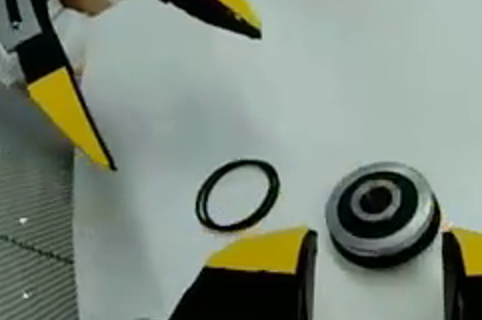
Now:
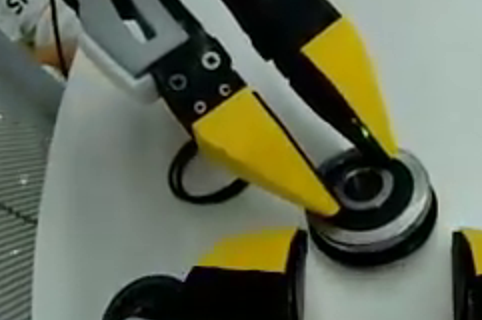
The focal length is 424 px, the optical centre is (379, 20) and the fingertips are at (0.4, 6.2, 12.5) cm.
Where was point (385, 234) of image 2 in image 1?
[395, 240]
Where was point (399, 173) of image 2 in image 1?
[405, 186]
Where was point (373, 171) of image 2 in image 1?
[383, 186]
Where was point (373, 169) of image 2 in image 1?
[383, 184]
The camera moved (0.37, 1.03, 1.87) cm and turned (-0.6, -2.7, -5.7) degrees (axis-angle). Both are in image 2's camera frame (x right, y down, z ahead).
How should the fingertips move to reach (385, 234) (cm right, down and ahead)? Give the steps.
In image 1: (395, 240)
Lens distortion: too large to triangulate
Depth ~ 11.4 cm
Right of the camera ~ 0.2 cm
Down from the camera ~ 6.3 cm
Offset = (right, down, depth) - fingertips = (0.2, 6.3, 11.4) - (0.4, 6.2, 12.5) = (-0.2, 0.1, -1.1) cm
Is that point where the fingertips would close? yes
